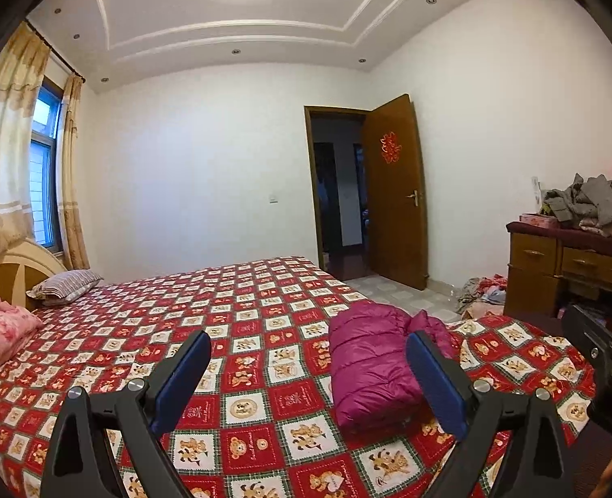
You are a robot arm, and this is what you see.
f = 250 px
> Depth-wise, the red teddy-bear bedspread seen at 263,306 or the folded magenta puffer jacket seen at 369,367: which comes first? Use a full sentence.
Looking at the red teddy-bear bedspread seen at 263,306 and the folded magenta puffer jacket seen at 369,367, what sits nearer the lens is the folded magenta puffer jacket.
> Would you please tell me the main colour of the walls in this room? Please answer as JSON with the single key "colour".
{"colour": "white"}
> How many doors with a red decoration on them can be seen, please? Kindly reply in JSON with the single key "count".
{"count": 1}
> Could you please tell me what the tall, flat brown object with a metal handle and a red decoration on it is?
An open door
